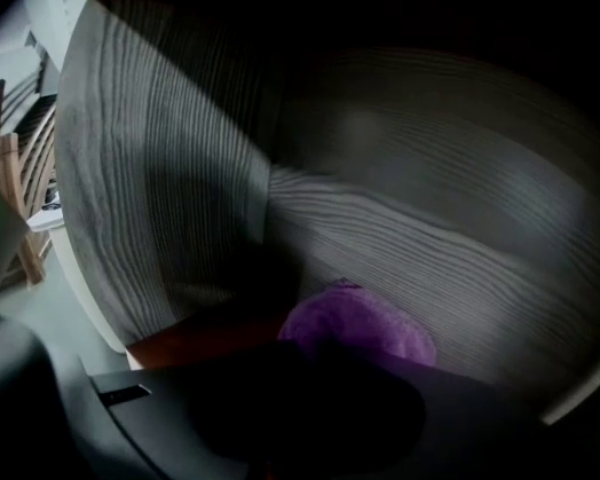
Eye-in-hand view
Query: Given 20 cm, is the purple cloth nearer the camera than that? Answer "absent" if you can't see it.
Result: Yes
